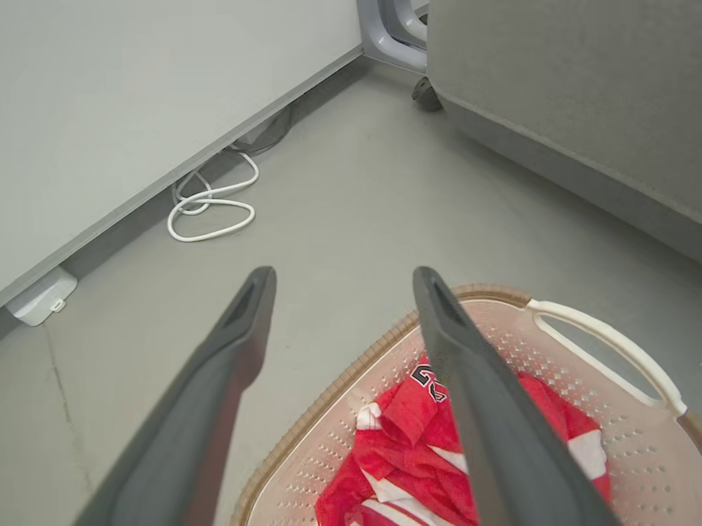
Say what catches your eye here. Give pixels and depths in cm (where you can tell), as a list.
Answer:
- clothing (400,445): 29.7 cm
- basket (609,344)
- cable (226,203)
- white power block (38,299): 53.1 cm

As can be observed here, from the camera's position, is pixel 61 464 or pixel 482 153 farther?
pixel 482 153

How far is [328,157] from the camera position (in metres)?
0.620

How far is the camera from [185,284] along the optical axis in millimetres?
533

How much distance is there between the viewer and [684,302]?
1.290 feet

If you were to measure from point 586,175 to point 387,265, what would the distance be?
25.7 cm

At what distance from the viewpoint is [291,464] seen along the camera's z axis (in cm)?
26.3

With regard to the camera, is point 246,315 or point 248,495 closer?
point 246,315

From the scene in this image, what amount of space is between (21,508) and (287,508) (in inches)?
14.84

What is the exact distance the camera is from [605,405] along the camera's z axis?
267mm

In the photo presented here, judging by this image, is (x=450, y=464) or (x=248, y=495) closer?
(x=248, y=495)

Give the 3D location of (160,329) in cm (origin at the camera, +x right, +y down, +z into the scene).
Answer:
(-26.5, 9.3, 50.0)

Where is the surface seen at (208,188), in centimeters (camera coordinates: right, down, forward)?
(-25.1, -13.3, 62.8)

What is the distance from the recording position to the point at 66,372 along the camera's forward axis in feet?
1.609

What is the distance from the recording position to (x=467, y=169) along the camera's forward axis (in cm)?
55.3

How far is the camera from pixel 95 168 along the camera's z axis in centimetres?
47.8

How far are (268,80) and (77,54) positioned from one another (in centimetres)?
26.2

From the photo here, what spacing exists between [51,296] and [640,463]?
741mm
